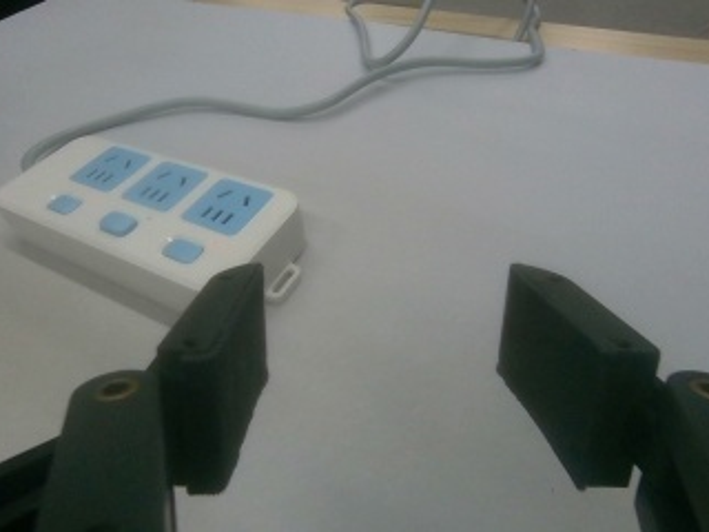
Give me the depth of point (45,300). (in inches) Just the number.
9.5

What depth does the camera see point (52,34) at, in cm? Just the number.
48.8

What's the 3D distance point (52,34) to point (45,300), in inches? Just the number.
15.3

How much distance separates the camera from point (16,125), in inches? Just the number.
14.4

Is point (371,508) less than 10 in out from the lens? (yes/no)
yes

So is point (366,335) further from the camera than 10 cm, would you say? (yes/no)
yes

